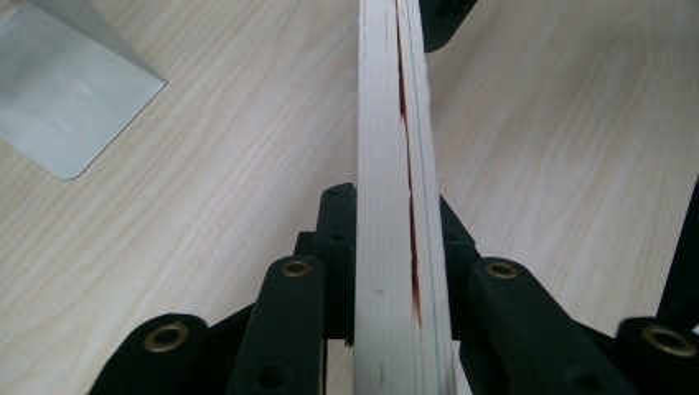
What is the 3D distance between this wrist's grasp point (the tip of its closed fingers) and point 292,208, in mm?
95

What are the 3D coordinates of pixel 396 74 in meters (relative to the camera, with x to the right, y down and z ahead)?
(0.013, -0.035, 0.102)

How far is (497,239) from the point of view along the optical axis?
0.193 m

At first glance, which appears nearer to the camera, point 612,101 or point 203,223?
point 203,223

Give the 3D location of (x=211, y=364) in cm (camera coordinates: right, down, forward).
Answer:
(-2.4, 3.0, 6.3)

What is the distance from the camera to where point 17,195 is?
204mm

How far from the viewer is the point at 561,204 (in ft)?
0.653

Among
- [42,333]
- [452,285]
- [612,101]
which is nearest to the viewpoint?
[452,285]

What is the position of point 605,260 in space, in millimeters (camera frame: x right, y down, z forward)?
(136, 33, 188)

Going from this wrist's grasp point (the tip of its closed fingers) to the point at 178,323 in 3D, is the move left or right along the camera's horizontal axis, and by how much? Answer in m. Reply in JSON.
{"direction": "left", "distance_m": 0.040}

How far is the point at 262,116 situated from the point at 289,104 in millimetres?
18

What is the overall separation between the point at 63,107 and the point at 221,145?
0.354ft

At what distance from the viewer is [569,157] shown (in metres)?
0.209

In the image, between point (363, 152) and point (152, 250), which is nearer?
point (363, 152)

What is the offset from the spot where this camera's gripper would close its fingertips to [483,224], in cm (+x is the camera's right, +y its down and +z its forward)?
(6.4, 0.7, 8.2)

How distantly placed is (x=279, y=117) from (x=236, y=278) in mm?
99

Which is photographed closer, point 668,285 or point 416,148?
point 416,148

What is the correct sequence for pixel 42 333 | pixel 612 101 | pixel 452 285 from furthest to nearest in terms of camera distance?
pixel 612 101
pixel 42 333
pixel 452 285

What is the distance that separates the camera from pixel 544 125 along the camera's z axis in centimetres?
21.6

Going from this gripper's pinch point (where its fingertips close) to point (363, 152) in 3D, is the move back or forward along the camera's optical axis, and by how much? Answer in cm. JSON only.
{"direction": "back", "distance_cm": 2.4}

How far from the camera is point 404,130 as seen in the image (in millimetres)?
92

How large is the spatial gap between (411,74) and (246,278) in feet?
0.443

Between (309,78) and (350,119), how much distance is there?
4.1cm

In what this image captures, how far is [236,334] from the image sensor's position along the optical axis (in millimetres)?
69

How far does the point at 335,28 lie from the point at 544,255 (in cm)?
19.3

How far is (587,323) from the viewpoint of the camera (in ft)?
0.581

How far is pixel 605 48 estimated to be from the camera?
236 millimetres
